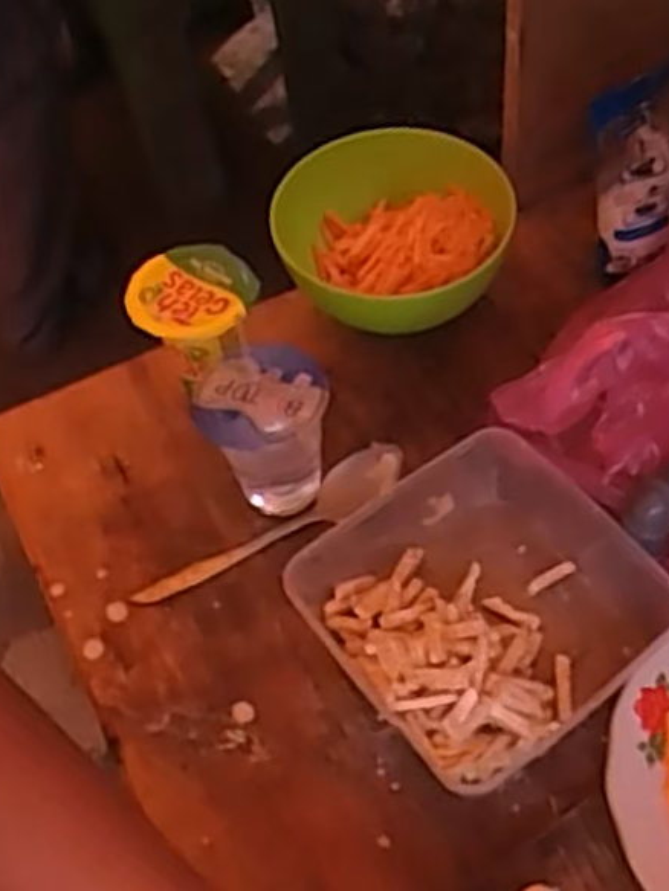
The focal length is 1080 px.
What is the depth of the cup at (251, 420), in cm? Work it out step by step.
Opposite edges: (263, 344), (265, 515)
Actual size: about 9.7 cm
Size in the image = sqrt((265 - 263)^2 + (515 - 344)^2) = 171 px
Depth = focal length * actual size / size in the image = 1080 * 9.7 / 171 = 61.3 cm
